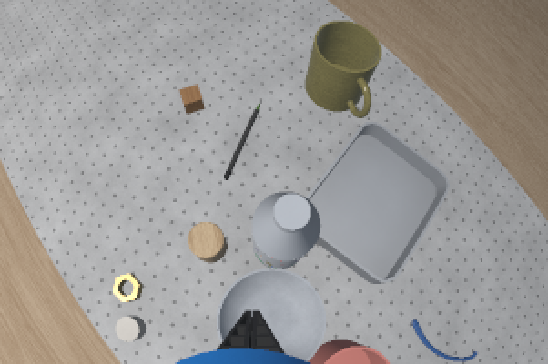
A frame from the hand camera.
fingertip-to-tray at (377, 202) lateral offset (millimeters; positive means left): -154
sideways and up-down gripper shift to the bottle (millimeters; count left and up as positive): (-26, 17)
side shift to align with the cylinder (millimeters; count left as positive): 57
